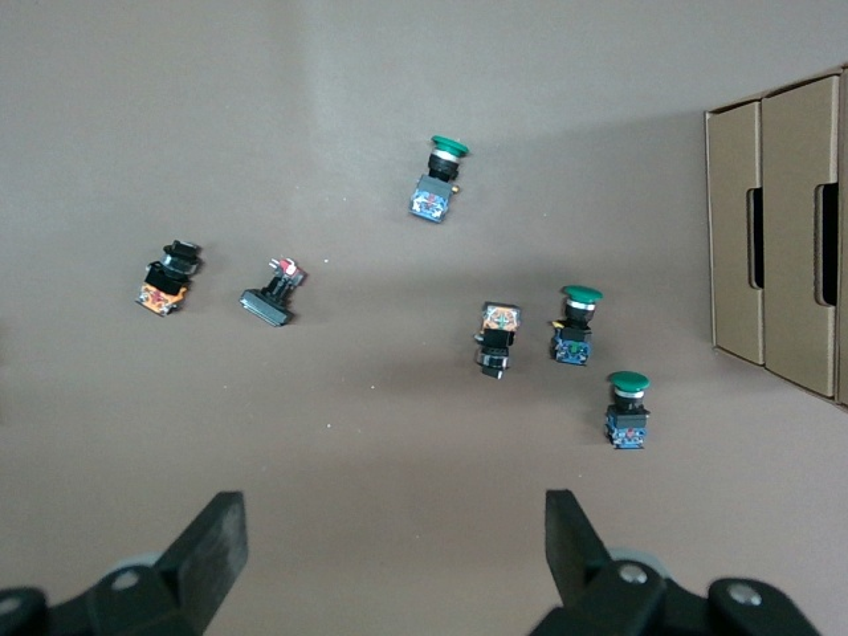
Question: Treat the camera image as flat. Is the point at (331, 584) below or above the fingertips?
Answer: below

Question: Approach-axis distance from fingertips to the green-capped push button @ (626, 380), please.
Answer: 36.9 centimeters

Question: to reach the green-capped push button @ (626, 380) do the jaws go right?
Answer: yes

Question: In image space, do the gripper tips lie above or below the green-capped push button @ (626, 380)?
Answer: below

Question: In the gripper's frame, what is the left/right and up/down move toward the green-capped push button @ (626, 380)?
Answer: right by 22.3 centimeters, down by 4.8 centimeters

